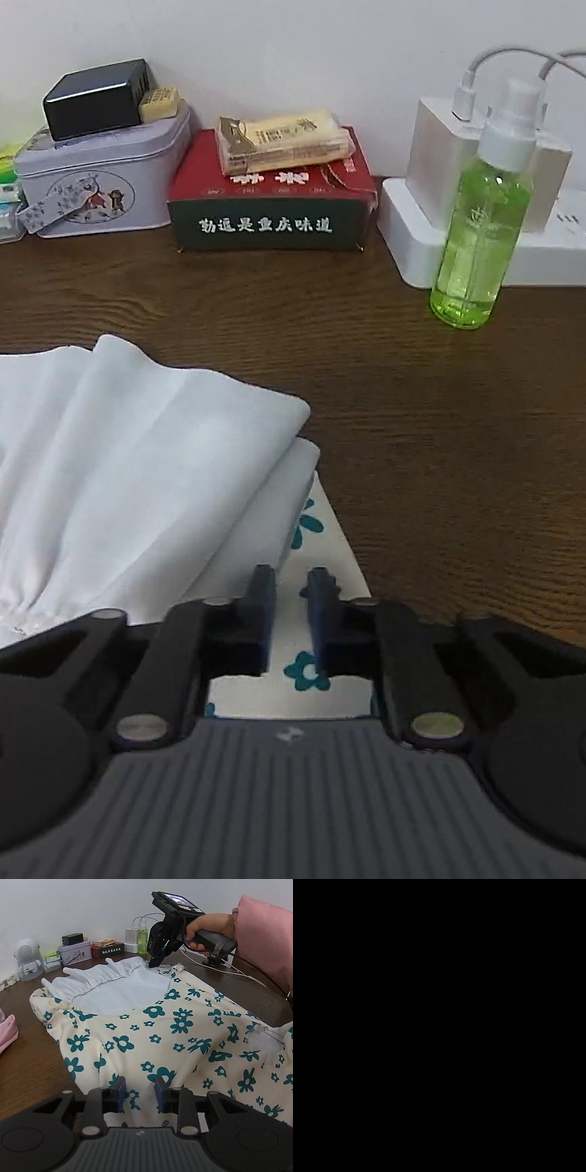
Which is farther from the spot the photo was taken from, the brown table at (28, 1059) or the point at (137, 902)?
(1) the brown table at (28, 1059)
(2) the point at (137, 902)
-> (2)
Which is farther from the spot the photo was taken from, the point at (61, 917) or the point at (91, 927)?
(1) the point at (61, 917)
(2) the point at (91, 927)
-> (2)
Which is farther from the spot the photo was taken from, the point at (253, 947) or the point at (113, 919)?
(1) the point at (113, 919)
(2) the point at (253, 947)
-> (1)
Which is farther from the spot the photo was taken from, the point at (144, 933) or the point at (138, 1130)?
(1) the point at (144, 933)
(2) the point at (138, 1130)
-> (1)
Give an estimate of the distance between the point at (138, 1130) and the brown table at (28, 1059).
(1) 205 mm
(2) 121 mm
-> (1)
I'd like to know the distance between the point at (61, 917) and the point at (253, 947).
(1) 344 mm
(2) 555 mm
(3) 894 mm
-> (2)
